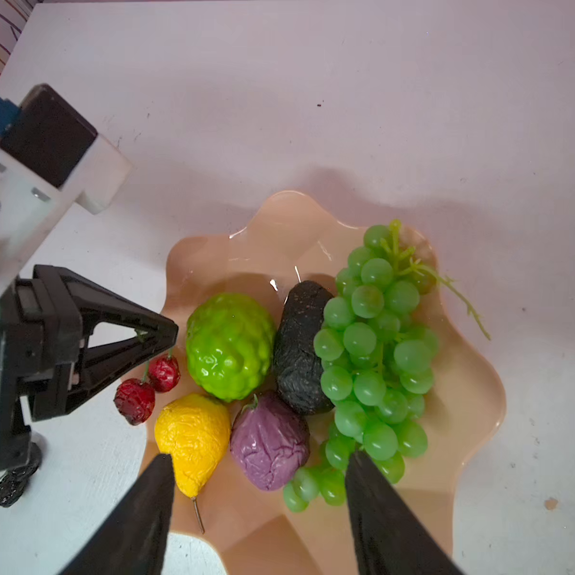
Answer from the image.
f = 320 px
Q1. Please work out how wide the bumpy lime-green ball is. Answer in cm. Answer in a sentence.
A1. The bumpy lime-green ball has a width of 6.1 cm.

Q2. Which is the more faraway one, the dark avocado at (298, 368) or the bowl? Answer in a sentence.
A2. Of the dark avocado at (298, 368) and the bowl, the more distant from the viewpoint is the bowl.

